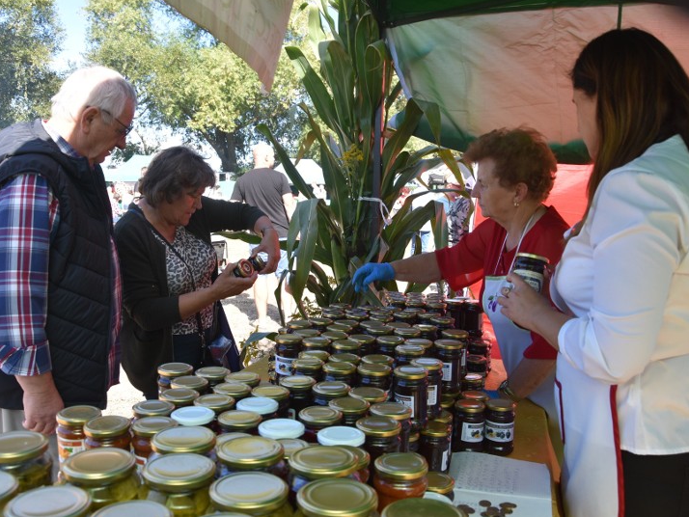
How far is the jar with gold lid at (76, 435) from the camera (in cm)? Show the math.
Opposite edges: (63, 409), (62, 462)
True span ≈ 11.6 cm
Span in the image = √((63 − 62)² + (462 − 409)²) = 53 px
Focal length ≈ 570 px
Distance from the camera = focal length × true span ÷ span in the image = 570 × 11.6 ÷ 53 = 124.8 cm
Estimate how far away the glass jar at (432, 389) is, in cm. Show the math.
Opposite edges: (418, 357), (437, 416)
True span ≈ 17.5 cm
Span in the image = √((437 − 418)² + (416 − 357)²) = 62 px
Distance from the camera = focal length × true span ÷ span in the image = 570 × 17.5 ÷ 62 = 160.9 cm
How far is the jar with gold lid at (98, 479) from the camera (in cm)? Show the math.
Opposite edges: (59, 479), (139, 479)
True span ≈ 13.6 cm
Span in the image = 139 − 59 = 80 px
Distance from the camera = focal length × true span ÷ span in the image = 570 × 13.6 ÷ 80 = 96.9 cm
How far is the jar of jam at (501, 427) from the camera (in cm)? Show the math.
Opposite edges: (500, 398), (498, 455)
True span ≈ 17.7 cm
Span in the image = √((500 − 498)² + (455 − 398)²) = 57 px
Distance from the camera = focal length × true span ÷ span in the image = 570 × 17.7 ÷ 57 = 177.0 cm
